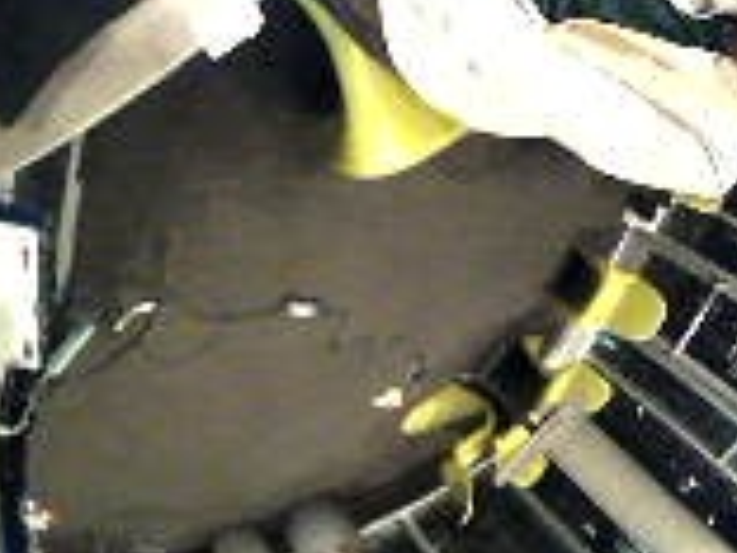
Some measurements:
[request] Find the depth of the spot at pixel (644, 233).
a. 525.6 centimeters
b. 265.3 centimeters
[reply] b
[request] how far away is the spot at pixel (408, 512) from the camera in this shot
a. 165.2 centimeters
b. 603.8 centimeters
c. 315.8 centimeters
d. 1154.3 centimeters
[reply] c
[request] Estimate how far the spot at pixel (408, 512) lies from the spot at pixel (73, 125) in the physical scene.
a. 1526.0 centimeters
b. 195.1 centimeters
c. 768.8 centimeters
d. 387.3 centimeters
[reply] d
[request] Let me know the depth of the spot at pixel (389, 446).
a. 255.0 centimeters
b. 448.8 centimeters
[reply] a
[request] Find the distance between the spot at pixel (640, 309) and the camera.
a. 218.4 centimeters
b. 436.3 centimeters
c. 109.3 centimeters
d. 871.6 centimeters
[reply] a
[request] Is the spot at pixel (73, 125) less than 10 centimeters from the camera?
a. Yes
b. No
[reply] b
